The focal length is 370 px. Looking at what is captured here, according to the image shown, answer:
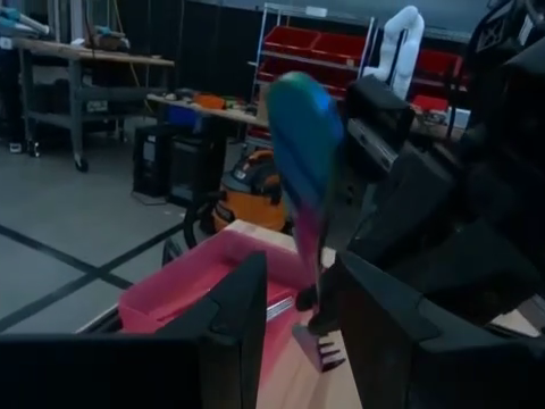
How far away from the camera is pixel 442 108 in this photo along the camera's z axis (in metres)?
2.87

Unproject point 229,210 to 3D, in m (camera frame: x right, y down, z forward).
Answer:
(-0.269, 0.040, 2.338)

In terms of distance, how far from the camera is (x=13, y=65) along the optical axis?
3265 millimetres

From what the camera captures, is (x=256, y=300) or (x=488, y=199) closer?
(x=256, y=300)

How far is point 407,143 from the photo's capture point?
7.64 inches

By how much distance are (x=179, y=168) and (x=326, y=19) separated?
8.619 feet

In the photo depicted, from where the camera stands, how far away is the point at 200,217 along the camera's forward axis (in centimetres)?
248.9

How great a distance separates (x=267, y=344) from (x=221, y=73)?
465.1 centimetres

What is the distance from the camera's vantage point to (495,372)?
4.2 cm

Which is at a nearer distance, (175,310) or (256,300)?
(256,300)

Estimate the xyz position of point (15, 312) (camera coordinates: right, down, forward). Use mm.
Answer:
(-1126, 475, 1599)

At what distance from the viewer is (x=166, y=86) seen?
4.04 m

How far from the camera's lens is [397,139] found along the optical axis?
0.20 m

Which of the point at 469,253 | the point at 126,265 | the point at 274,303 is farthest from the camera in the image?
the point at 126,265

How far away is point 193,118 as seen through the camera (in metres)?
3.21

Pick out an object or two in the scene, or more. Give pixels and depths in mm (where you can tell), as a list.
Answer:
- silver tines (320,348): 164 mm
- handle (303,148)

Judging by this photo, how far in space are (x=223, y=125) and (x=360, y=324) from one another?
122.85 inches

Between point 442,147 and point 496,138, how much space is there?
23 millimetres
